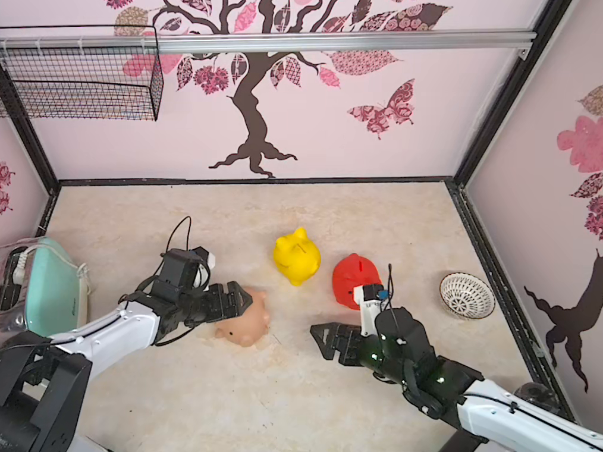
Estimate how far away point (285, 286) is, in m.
1.019
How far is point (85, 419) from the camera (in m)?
0.830
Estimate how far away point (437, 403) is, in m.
0.602
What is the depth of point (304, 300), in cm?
100.7
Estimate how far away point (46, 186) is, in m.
1.235
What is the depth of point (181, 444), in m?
0.804
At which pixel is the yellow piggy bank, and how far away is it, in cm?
(295, 254), 96.9 cm
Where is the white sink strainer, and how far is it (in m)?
(468, 295), 0.977 m
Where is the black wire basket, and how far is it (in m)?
(50, 85), 1.233 m
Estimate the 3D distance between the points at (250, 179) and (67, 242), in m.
0.533
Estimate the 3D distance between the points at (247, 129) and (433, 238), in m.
0.565
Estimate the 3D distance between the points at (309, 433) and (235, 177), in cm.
71.1
